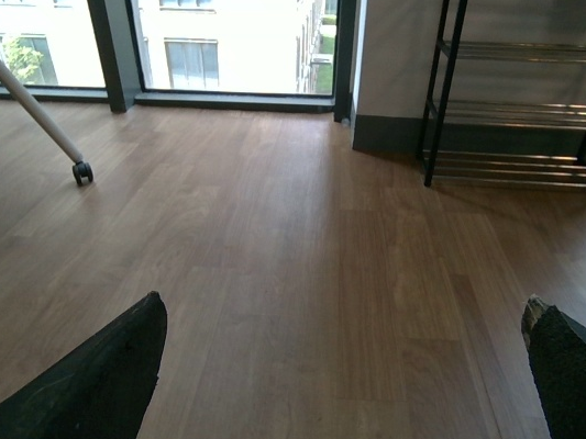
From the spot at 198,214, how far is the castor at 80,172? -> 15.2in
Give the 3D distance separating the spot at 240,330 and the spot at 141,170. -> 27.1in
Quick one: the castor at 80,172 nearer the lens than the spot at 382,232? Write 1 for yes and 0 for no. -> 0
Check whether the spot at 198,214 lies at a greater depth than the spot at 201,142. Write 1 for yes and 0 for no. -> 0
